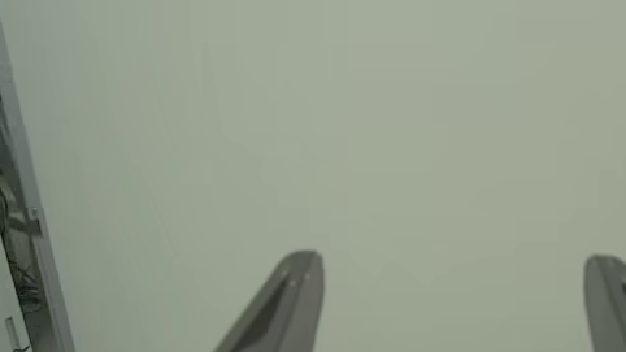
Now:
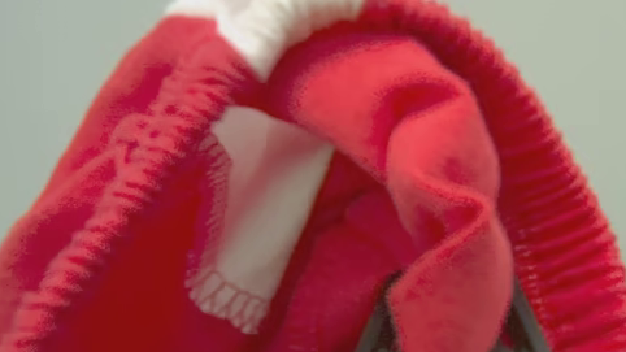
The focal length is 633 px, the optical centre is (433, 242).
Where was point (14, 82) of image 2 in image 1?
[392, 98]
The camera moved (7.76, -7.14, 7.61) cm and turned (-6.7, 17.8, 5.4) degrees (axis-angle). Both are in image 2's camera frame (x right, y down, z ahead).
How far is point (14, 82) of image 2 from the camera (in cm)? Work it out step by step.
In image 1: (392, 98)
Lens distortion: too large to triangulate
Depth ≈ 46.0 cm
